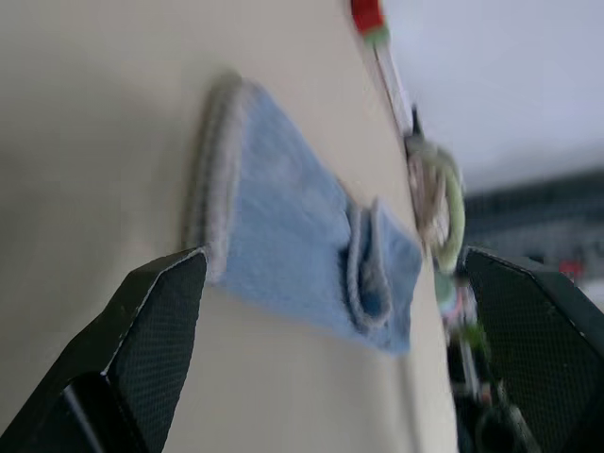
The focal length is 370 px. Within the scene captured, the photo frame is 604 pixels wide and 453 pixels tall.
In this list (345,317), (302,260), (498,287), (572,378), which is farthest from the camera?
(345,317)

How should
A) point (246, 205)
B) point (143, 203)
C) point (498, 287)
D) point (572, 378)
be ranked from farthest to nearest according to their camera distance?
point (246, 205)
point (143, 203)
point (498, 287)
point (572, 378)

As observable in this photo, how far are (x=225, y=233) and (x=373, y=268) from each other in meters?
0.175

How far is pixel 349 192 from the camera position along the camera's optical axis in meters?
0.330

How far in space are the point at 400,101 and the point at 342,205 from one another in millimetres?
554

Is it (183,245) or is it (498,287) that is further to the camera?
(183,245)

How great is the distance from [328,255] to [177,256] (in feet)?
0.512

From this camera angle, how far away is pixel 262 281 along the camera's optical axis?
0.159m

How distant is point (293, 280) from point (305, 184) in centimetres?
5.7

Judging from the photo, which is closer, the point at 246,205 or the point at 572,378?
the point at 572,378

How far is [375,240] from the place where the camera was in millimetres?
291

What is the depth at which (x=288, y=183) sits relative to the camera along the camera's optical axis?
192 millimetres

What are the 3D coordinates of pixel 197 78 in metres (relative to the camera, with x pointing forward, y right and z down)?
(0.142, -0.040, -0.057)

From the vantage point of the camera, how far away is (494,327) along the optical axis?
3.48 inches

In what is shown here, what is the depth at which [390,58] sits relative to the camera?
67.4 cm

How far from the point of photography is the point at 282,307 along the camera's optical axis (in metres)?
0.174

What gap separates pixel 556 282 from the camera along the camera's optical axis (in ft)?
0.231

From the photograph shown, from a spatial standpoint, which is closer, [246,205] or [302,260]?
[246,205]

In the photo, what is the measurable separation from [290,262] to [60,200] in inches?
4.56

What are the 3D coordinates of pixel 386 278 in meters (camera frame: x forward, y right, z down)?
(0.283, 0.065, 0.040)

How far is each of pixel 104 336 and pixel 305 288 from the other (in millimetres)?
143

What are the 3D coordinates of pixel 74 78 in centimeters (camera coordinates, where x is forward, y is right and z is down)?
(9.4, -5.8, -3.8)

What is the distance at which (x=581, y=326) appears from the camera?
60 mm
